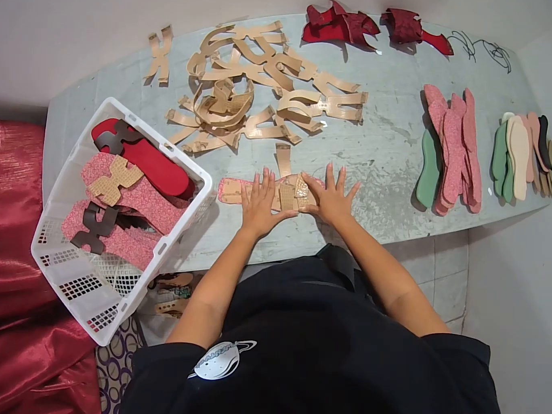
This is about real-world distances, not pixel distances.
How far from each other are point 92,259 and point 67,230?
10.32 inches

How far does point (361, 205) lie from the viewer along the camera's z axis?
56.9 centimetres

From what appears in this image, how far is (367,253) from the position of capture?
1.269 ft

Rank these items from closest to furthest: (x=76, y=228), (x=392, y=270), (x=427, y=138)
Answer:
(x=392, y=270)
(x=76, y=228)
(x=427, y=138)

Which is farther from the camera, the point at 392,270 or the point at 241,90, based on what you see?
the point at 241,90

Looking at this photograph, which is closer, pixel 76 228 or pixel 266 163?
pixel 76 228

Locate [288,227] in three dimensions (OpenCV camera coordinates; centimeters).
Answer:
(2.8, 4.7, 57.2)

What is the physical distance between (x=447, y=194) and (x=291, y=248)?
1.333 feet

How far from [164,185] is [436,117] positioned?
25.92 inches

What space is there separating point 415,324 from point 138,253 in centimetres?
53.1

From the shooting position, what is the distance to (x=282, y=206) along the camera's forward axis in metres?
0.555

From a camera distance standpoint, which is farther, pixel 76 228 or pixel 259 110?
pixel 259 110

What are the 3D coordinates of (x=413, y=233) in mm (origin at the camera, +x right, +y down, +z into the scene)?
(351, 63, 561)

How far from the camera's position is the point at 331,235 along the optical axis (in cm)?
57.0

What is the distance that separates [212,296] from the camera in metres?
0.354

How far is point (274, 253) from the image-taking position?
0.564 meters

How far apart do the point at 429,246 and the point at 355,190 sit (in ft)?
3.569

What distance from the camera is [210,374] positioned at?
6.96 inches

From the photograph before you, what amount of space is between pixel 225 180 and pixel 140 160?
0.207 m

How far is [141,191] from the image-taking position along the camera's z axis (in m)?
0.433

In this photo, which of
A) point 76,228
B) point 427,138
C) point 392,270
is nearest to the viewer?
point 392,270

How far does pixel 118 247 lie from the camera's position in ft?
1.465

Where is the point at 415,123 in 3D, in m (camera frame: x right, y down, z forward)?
(0.374, -0.227, 0.567)
